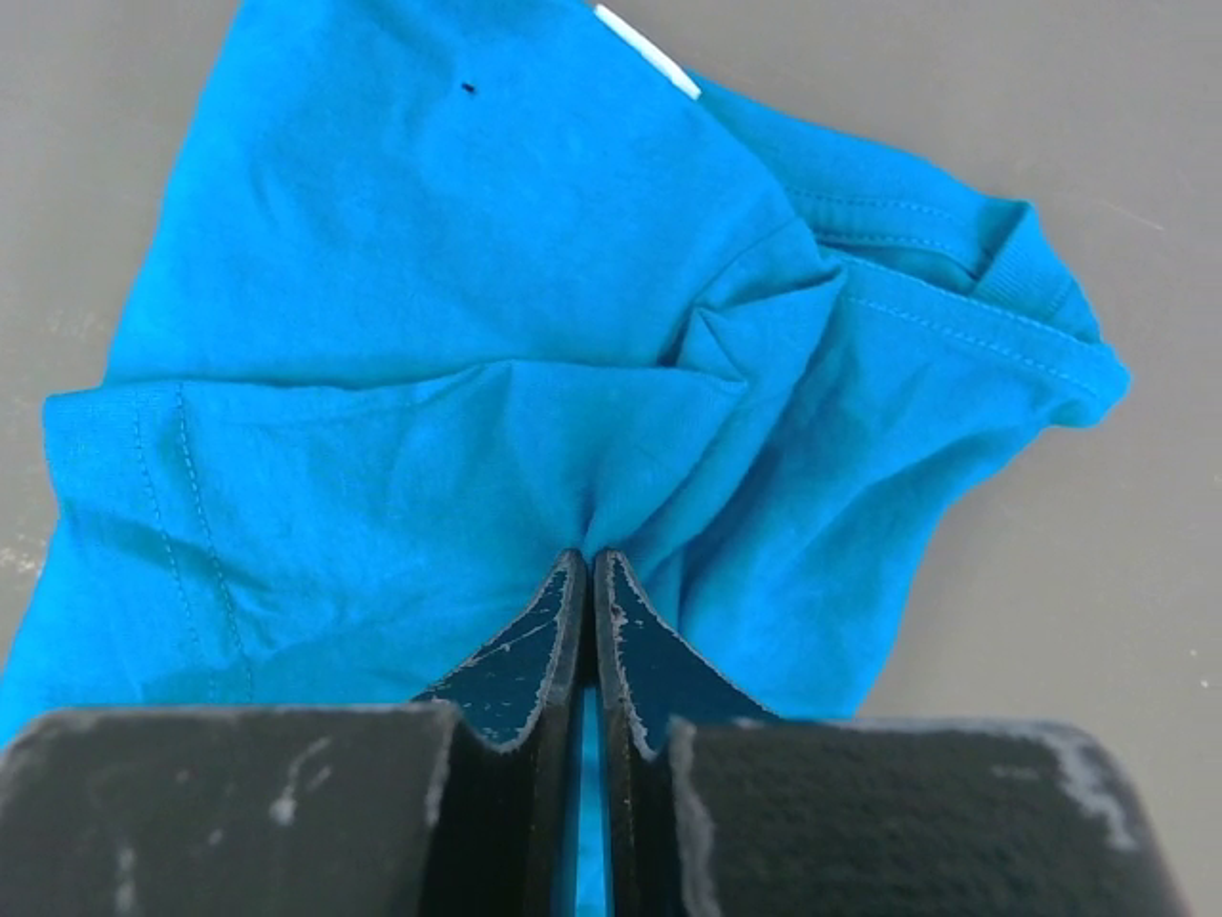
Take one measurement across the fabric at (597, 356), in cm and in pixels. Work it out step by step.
True span ≈ 21.4 cm
Edges: (107, 370), (1099, 342)
Apparent span = √((1099 - 107)² + (370 - 342)²) = 992 px
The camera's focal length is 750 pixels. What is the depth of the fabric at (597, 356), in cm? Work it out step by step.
Distance from the camera = focal length × true span / apparent span = 750 × 21.4 / 992 = 16.2 cm
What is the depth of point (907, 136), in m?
0.165
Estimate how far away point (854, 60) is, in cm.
16.1
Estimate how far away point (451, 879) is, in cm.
3.2
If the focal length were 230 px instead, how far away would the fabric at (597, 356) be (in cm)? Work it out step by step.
Distance from the camera = focal length × true span / apparent span = 230 × 21.4 / 992 = 5.0 cm
